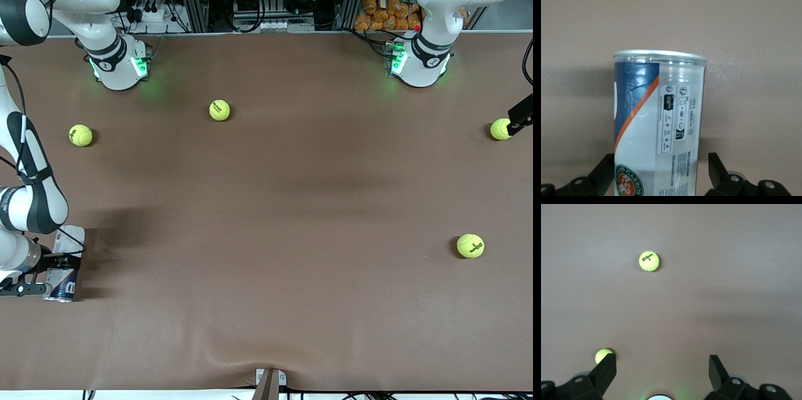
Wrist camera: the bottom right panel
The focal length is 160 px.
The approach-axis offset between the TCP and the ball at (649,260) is 0.379m.
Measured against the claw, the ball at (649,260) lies left.
